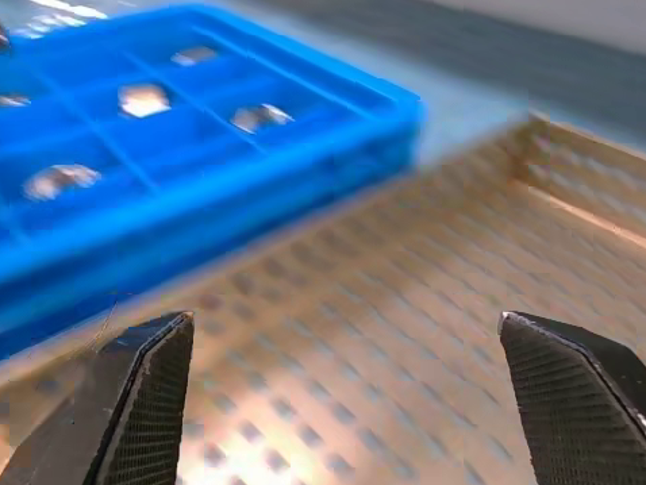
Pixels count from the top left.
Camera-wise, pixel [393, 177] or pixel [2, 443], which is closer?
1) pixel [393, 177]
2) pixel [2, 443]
2) pixel [2, 443]
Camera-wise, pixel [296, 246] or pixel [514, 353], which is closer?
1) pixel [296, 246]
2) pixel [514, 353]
2) pixel [514, 353]
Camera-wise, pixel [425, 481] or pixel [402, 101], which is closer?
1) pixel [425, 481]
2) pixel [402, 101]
1) pixel [425, 481]
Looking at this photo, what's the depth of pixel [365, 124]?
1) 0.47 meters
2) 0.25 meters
2) 0.25 meters
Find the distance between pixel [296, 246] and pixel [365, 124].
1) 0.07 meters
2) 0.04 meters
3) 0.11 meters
1) 0.07 meters
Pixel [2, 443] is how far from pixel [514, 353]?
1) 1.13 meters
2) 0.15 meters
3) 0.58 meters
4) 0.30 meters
2) 0.15 meters
